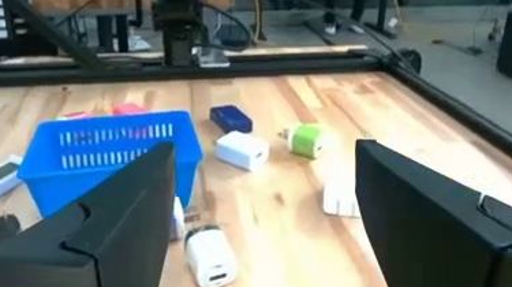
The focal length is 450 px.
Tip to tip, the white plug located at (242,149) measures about 5.8 cm.
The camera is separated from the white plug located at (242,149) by 47.5 cm.
